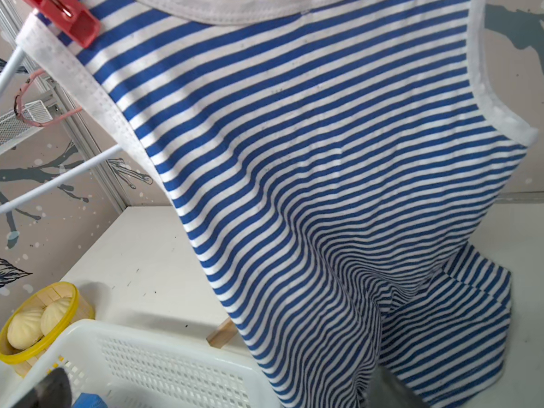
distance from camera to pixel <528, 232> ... 0.507m
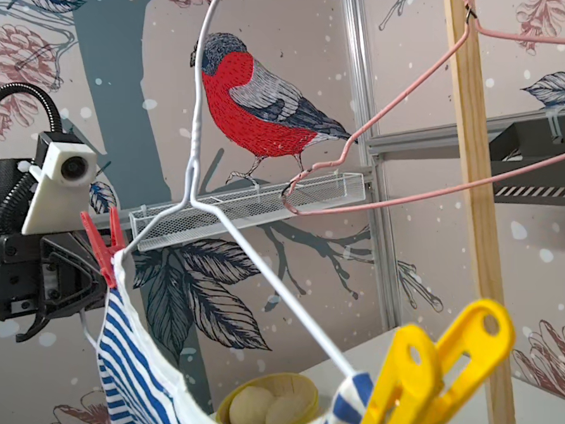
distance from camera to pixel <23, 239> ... 0.381m
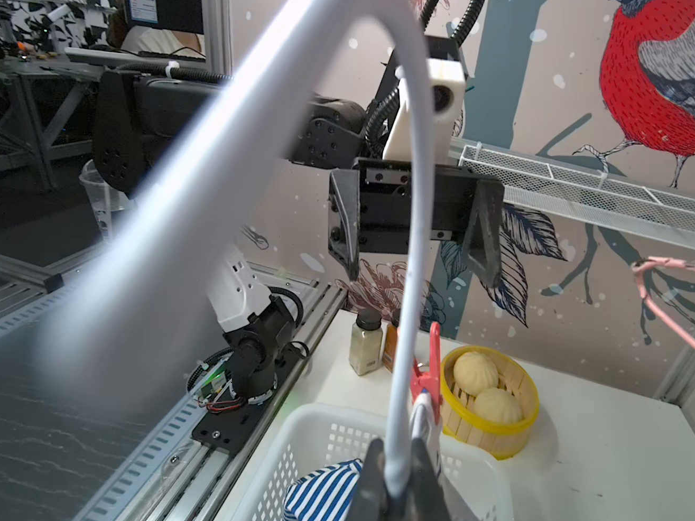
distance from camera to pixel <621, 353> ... 0.687m
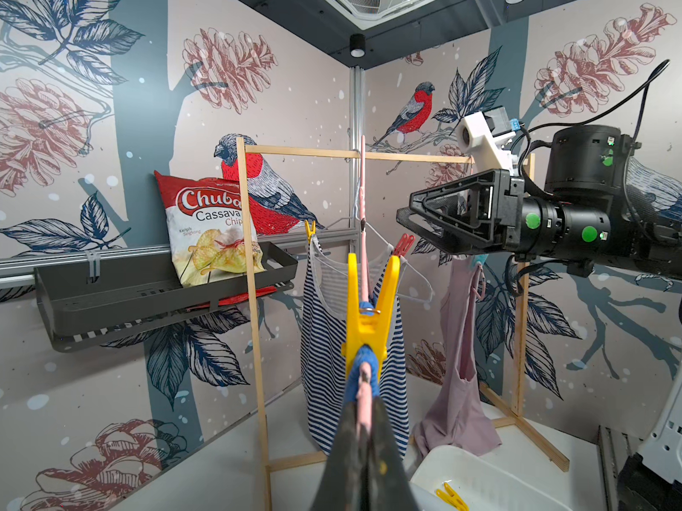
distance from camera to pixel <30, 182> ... 0.464m
